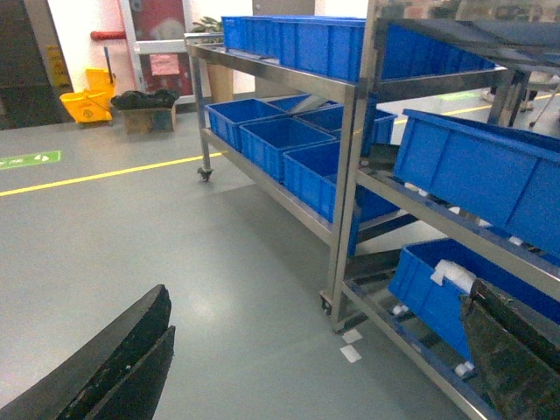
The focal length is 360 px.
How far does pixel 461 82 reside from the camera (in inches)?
46.29

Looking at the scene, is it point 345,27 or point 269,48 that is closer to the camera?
point 345,27

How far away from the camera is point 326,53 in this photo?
1.086 metres

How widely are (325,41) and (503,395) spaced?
1145 millimetres

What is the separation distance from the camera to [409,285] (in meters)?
1.106

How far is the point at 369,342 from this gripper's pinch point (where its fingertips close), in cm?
134.2

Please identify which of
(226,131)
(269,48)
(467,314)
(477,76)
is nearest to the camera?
(467,314)

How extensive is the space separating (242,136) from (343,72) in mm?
896

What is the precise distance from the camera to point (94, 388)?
6.7 centimetres

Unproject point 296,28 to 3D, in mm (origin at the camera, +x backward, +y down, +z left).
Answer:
(-1197, -640, -30)

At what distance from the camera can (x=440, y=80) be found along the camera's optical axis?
111.2 cm

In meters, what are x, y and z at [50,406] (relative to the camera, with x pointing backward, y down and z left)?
(-0.061, 0.033, 0.041)

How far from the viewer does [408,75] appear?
1126 mm

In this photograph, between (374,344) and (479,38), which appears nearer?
(479,38)

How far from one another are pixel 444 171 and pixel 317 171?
2.811 ft

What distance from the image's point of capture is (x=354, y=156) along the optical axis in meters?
0.998

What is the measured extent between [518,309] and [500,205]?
29.48 inches

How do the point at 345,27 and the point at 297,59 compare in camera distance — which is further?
the point at 297,59

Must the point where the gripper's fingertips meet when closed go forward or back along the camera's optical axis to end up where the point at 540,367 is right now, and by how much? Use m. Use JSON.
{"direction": "back", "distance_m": 0.025}

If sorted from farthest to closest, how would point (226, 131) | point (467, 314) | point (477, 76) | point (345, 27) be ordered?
1. point (226, 131)
2. point (477, 76)
3. point (345, 27)
4. point (467, 314)

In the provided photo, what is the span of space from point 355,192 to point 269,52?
0.921 m

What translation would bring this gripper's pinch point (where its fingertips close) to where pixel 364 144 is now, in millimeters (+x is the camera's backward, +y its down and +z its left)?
(-882, -223, -204)

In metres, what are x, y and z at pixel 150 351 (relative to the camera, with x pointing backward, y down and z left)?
(-0.086, 0.033, 0.033)

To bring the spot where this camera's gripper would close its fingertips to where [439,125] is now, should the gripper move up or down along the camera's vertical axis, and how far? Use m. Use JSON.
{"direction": "up", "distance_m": 0.237}

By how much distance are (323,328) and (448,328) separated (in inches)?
20.26

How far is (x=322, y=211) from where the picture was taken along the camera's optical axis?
136.6 centimetres

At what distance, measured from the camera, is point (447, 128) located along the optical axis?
80.9cm
